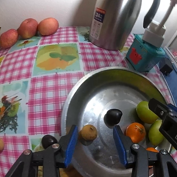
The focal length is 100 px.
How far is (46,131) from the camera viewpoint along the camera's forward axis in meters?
0.149

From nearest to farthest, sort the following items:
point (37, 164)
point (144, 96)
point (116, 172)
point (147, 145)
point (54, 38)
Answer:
point (37, 164) → point (116, 172) → point (147, 145) → point (144, 96) → point (54, 38)

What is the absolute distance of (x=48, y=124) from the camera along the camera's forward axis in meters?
0.156

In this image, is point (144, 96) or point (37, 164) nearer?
point (37, 164)

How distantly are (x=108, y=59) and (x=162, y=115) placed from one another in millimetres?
200

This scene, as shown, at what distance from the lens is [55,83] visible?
19.9 centimetres

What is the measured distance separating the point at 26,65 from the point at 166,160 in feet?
0.982

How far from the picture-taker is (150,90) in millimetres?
200

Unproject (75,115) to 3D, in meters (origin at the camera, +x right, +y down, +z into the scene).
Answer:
(-0.022, 0.044, 0.156)

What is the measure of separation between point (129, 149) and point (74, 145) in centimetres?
5.5

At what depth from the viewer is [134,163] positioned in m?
0.052

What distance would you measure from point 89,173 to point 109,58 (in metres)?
0.265

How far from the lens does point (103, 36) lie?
254 millimetres

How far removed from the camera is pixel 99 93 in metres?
0.197

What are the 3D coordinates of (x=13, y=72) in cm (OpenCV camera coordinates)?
(-19.4, -4.8, 19.9)

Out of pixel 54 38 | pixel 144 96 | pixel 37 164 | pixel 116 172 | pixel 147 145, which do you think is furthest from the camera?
pixel 54 38

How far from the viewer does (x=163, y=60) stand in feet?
0.910

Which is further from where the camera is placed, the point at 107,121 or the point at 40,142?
the point at 107,121

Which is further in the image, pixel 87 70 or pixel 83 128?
pixel 87 70

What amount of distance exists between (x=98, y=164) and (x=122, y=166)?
4.7 cm

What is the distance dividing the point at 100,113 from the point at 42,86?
13.1cm

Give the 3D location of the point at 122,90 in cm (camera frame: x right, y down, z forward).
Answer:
(7.4, 0.5, 20.9)

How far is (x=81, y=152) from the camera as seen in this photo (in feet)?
0.421
